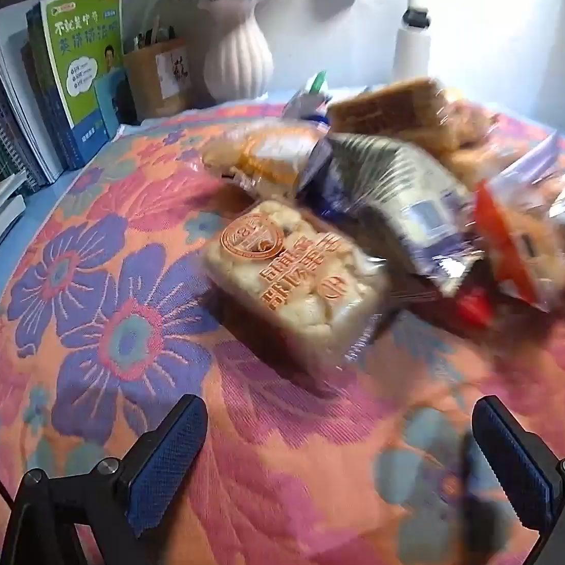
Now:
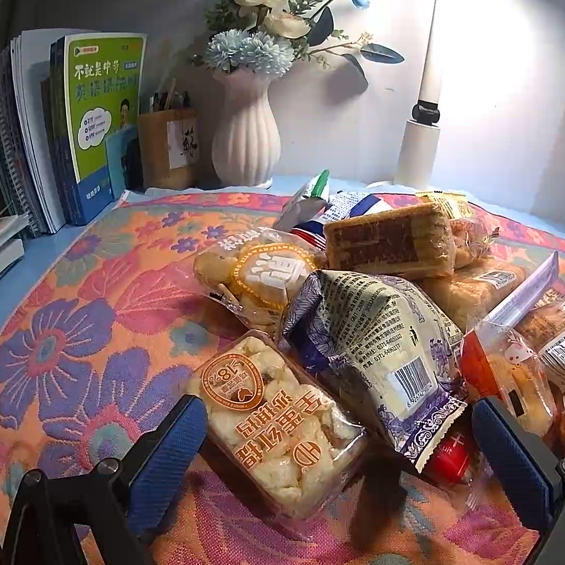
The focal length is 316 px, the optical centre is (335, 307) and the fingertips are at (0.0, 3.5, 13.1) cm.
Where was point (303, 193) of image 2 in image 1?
[302, 90]
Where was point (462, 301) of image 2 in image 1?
[467, 168]
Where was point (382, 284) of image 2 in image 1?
[389, 141]
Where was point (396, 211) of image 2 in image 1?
[396, 87]
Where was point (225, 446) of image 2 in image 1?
[248, 297]
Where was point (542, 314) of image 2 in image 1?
[546, 187]
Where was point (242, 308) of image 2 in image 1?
[254, 184]
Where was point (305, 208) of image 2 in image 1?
[305, 102]
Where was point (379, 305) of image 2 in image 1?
[389, 156]
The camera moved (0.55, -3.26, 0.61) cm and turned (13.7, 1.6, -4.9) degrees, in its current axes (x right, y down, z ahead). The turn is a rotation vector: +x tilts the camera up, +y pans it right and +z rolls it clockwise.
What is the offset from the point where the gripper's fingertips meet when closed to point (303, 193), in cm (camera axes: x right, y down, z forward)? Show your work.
Match in image 1: (302, 90)
Lens distortion: too large to triangulate
Depth ~ 24.7 cm
Right of the camera ~ -2.6 cm
Down from the camera ~ -9.4 cm
From the fingertips = (right, down, depth) - fingertips = (-2.6, -9.4, 24.7) - (0.0, 3.5, 13.1) = (-2.6, -12.9, 11.6) cm
Between the fingers? no
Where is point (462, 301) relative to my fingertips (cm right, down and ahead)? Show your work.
Match in image 1: (467, 168)
Lens distortion: too large to triangulate
Depth ~ 18.5 cm
Right of the camera ~ 7.9 cm
Down from the camera ~ -0.4 cm
From the fingertips = (right, down, depth) - fingertips = (7.9, -0.4, 18.5) - (0.0, 3.5, 13.1) = (7.9, -3.9, 5.4) cm
Between the fingers? no
